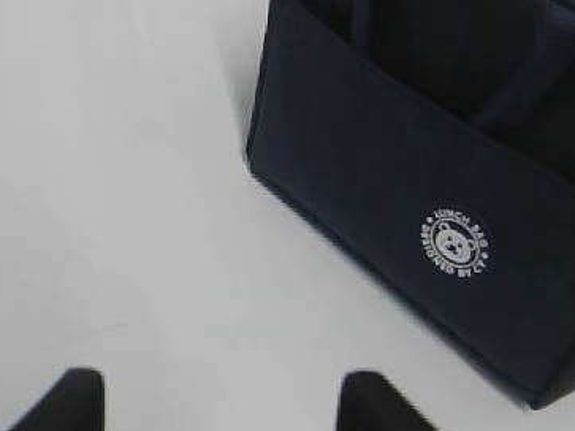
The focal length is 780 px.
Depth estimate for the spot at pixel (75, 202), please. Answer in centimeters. Approximately 46.5 centimeters.
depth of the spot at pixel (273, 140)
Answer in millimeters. Approximately 446 millimeters.
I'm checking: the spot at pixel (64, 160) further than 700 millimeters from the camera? No.
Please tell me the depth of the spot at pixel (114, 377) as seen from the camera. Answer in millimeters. Approximately 386 millimeters.
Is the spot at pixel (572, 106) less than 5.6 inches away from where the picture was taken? No.
